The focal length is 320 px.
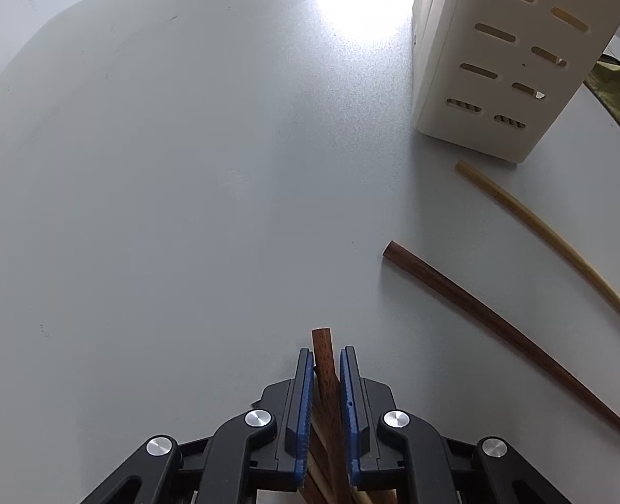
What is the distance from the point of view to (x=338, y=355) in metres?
0.13

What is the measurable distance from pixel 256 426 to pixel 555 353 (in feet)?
0.50

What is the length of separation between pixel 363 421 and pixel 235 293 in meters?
0.08

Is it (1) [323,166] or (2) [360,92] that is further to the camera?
(2) [360,92]

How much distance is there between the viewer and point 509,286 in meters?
0.14

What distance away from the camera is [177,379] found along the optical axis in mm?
123

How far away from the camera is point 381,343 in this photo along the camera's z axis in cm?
12.9

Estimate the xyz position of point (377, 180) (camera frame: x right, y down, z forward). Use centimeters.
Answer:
(3.5, -3.8, 16.2)

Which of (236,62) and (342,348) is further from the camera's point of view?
(236,62)

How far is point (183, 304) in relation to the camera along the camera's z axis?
0.14 meters

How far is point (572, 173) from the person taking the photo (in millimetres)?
172

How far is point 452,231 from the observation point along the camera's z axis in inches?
5.91

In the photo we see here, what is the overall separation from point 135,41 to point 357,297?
33.5 cm

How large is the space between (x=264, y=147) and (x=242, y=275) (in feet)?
0.25

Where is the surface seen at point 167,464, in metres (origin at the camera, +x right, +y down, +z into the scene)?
(-0.035, 0.050, 0.059)

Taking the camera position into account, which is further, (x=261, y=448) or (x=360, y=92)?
(x=360, y=92)

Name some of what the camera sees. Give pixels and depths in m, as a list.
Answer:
- pale grey table [164,225]: 0.152 m
- pale chopstick [568,252]: 0.142 m
- cream slotted utensil holder [517,44]: 0.093 m
- dark brown chopstick [328,385]: 0.120 m

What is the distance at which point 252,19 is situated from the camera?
0.24 meters
